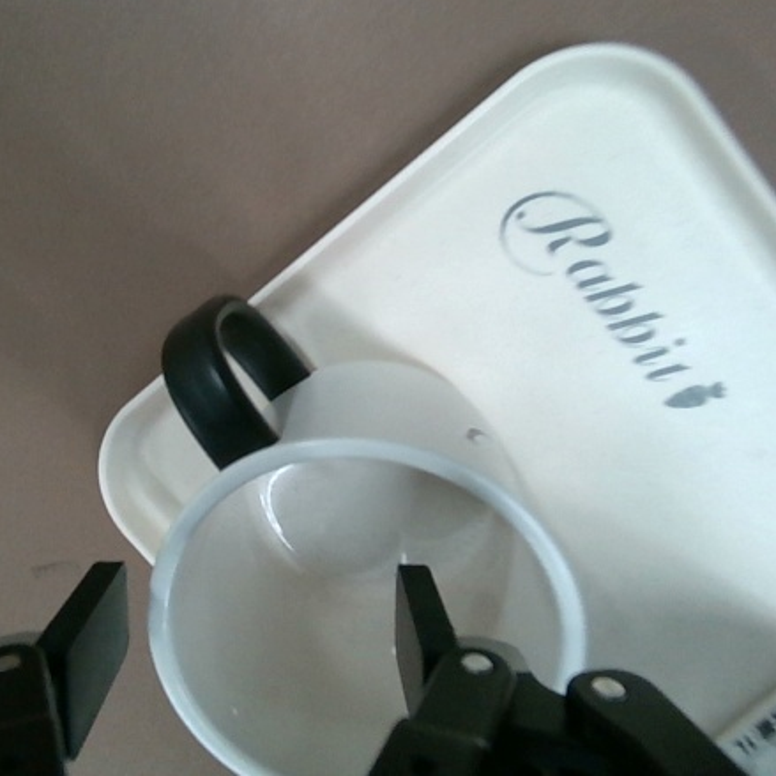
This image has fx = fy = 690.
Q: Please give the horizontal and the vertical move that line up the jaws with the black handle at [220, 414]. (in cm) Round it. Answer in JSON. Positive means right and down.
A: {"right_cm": -1, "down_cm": -5}
